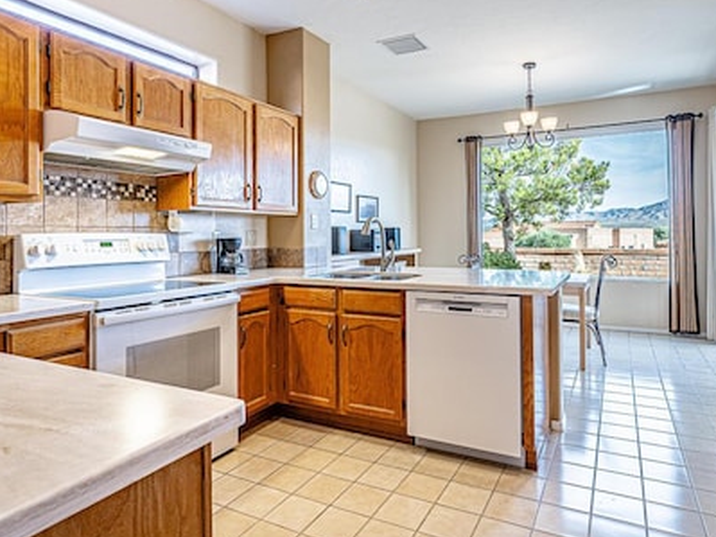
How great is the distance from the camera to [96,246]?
2555mm

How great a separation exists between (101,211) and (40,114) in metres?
0.65

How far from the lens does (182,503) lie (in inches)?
29.7

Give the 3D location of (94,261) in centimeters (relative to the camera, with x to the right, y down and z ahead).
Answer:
(-131, -5, 254)

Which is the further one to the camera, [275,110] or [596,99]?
[596,99]

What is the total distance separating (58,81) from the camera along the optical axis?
219 cm

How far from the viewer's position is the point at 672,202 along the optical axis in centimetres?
476

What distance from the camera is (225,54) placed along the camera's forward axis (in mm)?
3291

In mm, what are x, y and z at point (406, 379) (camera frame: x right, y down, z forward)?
(271, 580, 2594)

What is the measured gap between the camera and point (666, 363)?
3899 mm

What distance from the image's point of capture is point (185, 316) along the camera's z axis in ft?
7.95

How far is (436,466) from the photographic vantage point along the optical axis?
7.99 ft

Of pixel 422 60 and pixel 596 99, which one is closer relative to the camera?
pixel 422 60

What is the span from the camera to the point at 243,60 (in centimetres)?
344

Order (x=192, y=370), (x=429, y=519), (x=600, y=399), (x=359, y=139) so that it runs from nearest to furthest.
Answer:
(x=429, y=519) < (x=192, y=370) < (x=600, y=399) < (x=359, y=139)

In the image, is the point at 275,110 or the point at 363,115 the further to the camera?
the point at 363,115

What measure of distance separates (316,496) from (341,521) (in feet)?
0.74

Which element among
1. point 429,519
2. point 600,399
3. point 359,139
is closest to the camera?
point 429,519

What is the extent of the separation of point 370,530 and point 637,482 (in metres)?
1.24

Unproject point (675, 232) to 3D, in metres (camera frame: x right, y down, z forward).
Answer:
(3.35, -0.38, 4.74)

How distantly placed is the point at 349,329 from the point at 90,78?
1795mm

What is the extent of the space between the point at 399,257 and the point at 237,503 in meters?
3.59

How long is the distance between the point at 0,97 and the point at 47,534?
6.79ft
